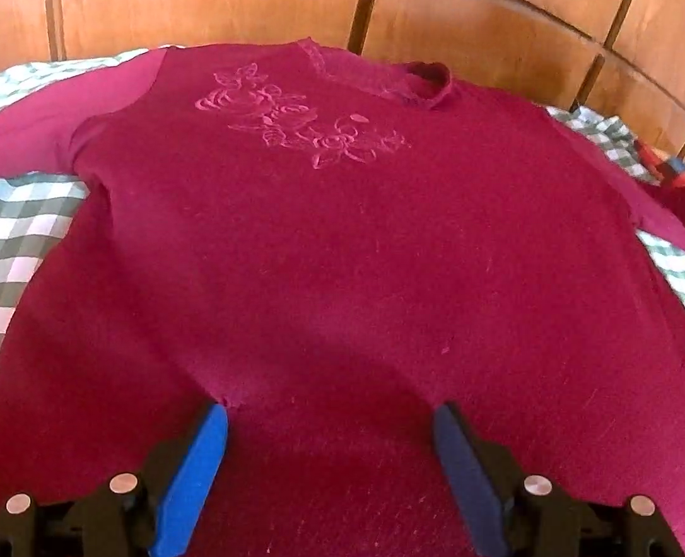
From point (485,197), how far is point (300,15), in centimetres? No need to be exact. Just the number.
35
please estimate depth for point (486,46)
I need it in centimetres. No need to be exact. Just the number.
46
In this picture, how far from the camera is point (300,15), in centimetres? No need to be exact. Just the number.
40
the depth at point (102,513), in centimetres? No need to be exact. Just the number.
6
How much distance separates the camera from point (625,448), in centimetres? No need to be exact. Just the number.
13
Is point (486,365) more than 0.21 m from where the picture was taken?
nope
